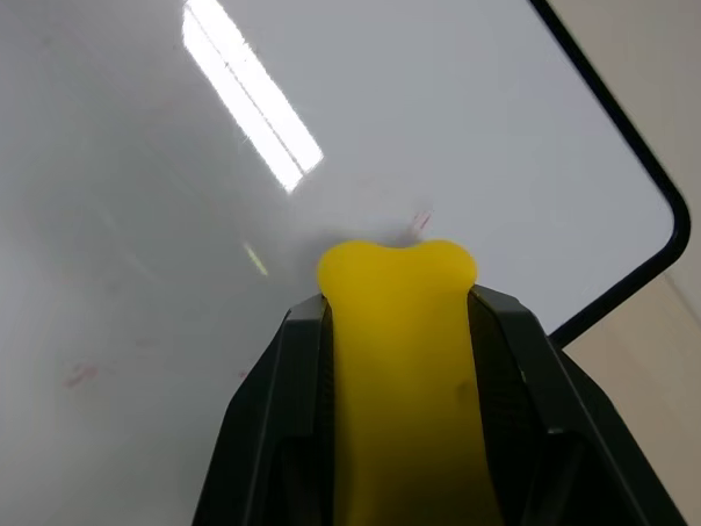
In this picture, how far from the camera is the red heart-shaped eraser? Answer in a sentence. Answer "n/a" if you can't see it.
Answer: n/a
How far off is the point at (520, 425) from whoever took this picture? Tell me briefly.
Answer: About 6.7 centimetres.
